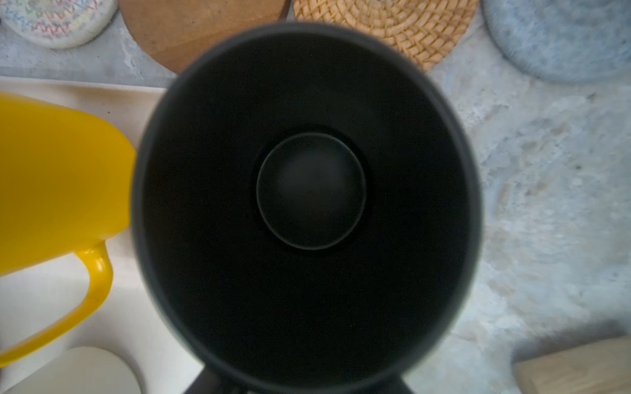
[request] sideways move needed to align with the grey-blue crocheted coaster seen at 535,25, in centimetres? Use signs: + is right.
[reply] +13.2
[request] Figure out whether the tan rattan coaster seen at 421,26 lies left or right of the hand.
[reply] right
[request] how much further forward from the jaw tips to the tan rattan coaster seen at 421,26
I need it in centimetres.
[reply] 9.2
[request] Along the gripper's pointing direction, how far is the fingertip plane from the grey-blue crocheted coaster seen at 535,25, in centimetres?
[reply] 8.5
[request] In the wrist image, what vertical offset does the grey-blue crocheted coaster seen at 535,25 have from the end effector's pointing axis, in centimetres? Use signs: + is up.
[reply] +11.2
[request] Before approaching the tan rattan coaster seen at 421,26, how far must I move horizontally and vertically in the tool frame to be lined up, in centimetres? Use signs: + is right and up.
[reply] +7.3, +11.2
